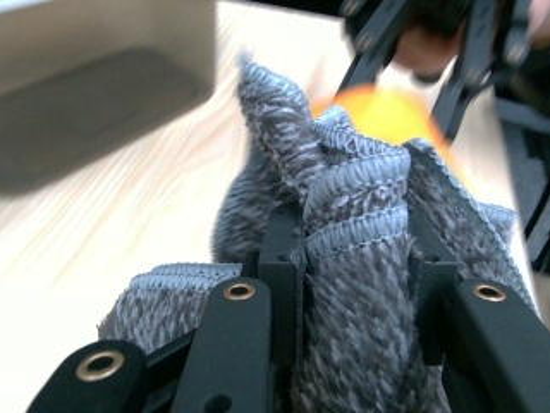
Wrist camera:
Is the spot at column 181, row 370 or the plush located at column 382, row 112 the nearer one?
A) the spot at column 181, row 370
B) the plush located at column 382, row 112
A)
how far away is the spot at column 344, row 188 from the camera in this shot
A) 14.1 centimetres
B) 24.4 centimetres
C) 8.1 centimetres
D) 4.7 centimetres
C)
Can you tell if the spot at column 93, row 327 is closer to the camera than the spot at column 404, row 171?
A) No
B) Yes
A)
